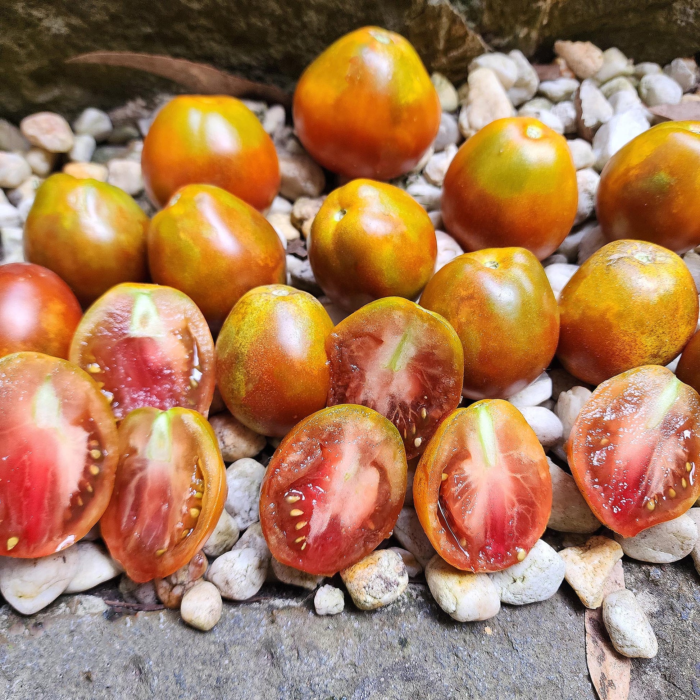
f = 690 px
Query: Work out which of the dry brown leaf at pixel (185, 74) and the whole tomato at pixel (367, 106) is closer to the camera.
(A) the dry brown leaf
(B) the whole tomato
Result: (B) the whole tomato
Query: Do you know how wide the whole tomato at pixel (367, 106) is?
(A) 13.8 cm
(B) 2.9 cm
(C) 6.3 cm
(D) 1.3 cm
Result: (C) 6.3 cm
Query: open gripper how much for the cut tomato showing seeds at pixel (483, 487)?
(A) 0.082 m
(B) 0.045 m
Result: (B) 0.045 m
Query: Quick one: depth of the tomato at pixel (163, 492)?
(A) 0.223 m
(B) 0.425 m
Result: (A) 0.223 m
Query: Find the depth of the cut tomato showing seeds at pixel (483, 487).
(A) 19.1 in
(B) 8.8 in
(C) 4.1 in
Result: (B) 8.8 in
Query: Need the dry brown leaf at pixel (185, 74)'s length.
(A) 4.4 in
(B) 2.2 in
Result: (A) 4.4 in
